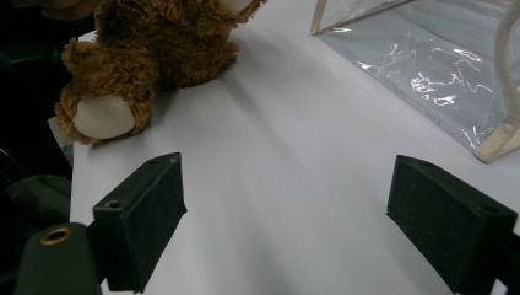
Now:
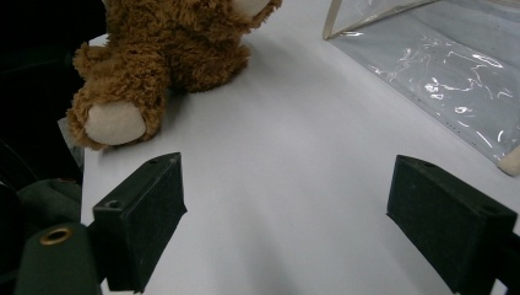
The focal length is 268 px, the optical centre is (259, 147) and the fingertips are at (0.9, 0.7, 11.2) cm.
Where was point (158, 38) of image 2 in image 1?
[147, 33]
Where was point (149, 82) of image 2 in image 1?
[137, 76]
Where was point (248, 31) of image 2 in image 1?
[235, 26]
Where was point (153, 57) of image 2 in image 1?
[142, 51]
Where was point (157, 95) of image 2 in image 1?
[146, 89]
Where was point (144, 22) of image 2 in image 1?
[132, 17]
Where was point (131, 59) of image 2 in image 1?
[120, 53]
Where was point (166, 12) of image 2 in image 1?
[154, 7]
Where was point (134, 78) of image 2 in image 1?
[122, 71]
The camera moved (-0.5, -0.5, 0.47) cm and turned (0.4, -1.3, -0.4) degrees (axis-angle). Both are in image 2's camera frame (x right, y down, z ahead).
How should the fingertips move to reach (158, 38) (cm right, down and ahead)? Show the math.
Same point in image 1: (147, 33)
Lens distortion: small
With the camera's turn undone = (147, 33) rotated by (-0.4, 1.3, 0.4) degrees = (155, 35)
Parallax in x = 155 - 158 = -3 px, too small to triangulate
Estimated depth ≈ 25.0 cm
Right of the camera ≈ -9.5 cm
Down from the camera ≈ -10.3 cm
Offset = (right, down, depth) - fingertips = (-9.5, -10.3, 25.0) - (0.9, 0.7, 11.2) = (-10.4, -11.0, 13.8) cm
Would closing now pinch that exact spot? no
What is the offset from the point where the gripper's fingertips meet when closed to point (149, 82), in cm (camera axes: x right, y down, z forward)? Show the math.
Same point in image 1: (137, 76)
Lens distortion: small
With the camera's turn undone = (137, 76) rotated by (-0.4, 1.3, 0.4) degrees = (145, 78)
Parallax in x = 145 - 149 = -4 px, too small to triangulate
Estimated depth ≈ 23.3 cm
Right of the camera = (x - centre x) · depth / focal length = (149 - 259) · 23.3 / 268 = -9.6 cm
Down from the camera = (y - centre y) · depth / focal length = (82 - 147) · 23.3 / 268 = -5.7 cm
Offset = (right, down, depth) - fingertips = (-9.6, -5.7, 23.3) - (0.9, 0.7, 11.2) = (-10.5, -6.4, 12.1) cm
Would closing now pinch that exact spot? no
